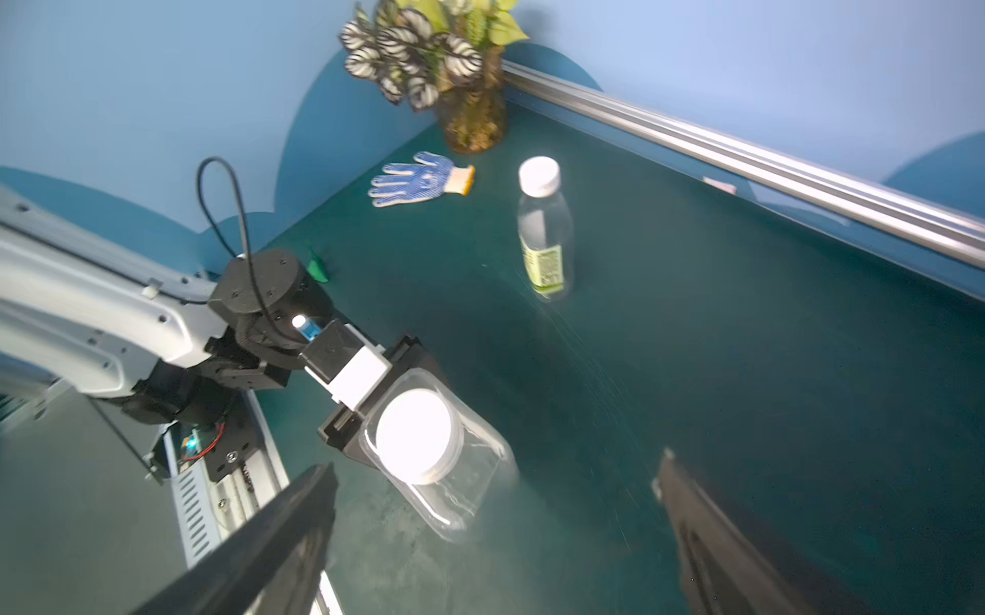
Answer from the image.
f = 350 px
Would the white cap at pixel (538, 171) go between two walls 0.02 m apart?
(a) Yes
(b) No
=> (b) No
Which would the camera see as farther away: the blue-dotted work glove or the slim bottle at pixel (545, 223)?
(a) the blue-dotted work glove
(b) the slim bottle
=> (a) the blue-dotted work glove
Estimate the slim bottle at pixel (545, 223)'s real width, not how big it looks in the image.
(a) 0.061 m
(b) 0.126 m
=> (a) 0.061 m
